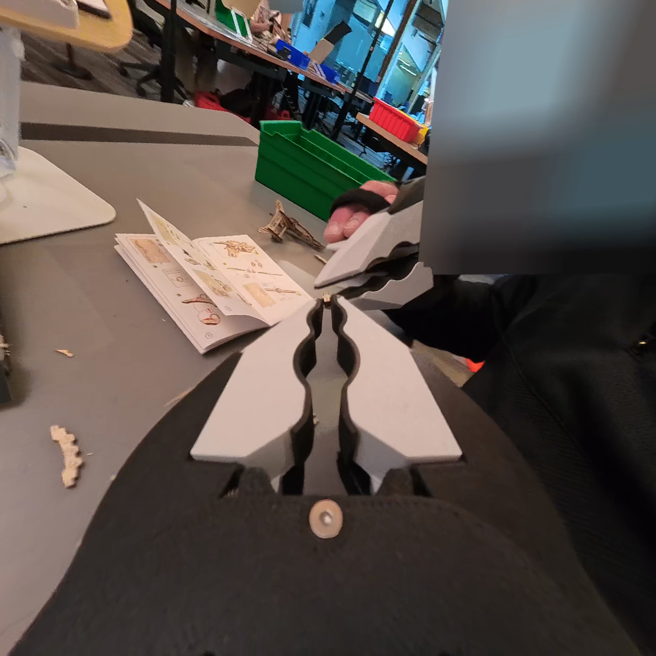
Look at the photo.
Q: I need the actual distance from the surface at [586, 419] to the surface at [203, 18], not the on-screen one. Round it. Tell me briefly.
A: Around 288 cm, point to point.
Q: Estimate, in the real 3D scene, the distance from the surface at [28, 573] to the surface at [276, 58]. Round it. Tell me briefly.
A: roughly 312 cm
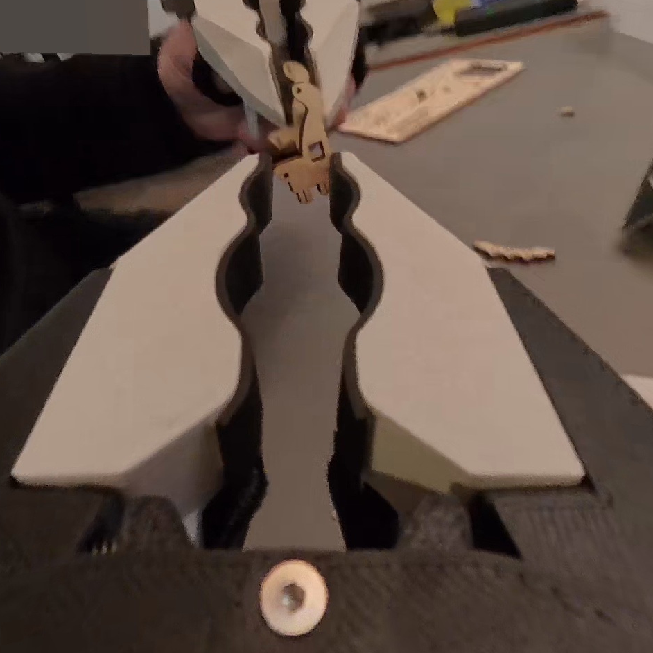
Q: I need the actual distance from the surface at [296, 208] to the surface at [244, 186], not the on-screen one. Round it. Tell me briefly.
A: Around 29 cm, point to point.
Q: Estimate, in the real 3D scene, the distance from the surface at [101, 328] to the surface at [473, 486]. Round it. Tell me briefly.
A: roughly 5 cm
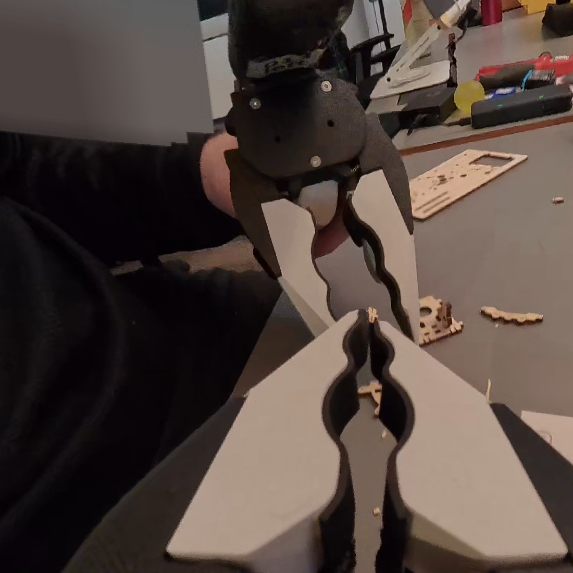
Q: I need the actual distance from the surface at [179, 307] to the surface at [349, 263], not the on-screen one. Round it. Tell me briefly.
A: Around 16 cm, point to point.
Q: Estimate, in the real 3D scene, the distance from the surface at [134, 515] to the surface at [123, 219]. Round it. Tell me briefly.
A: roughly 33 cm
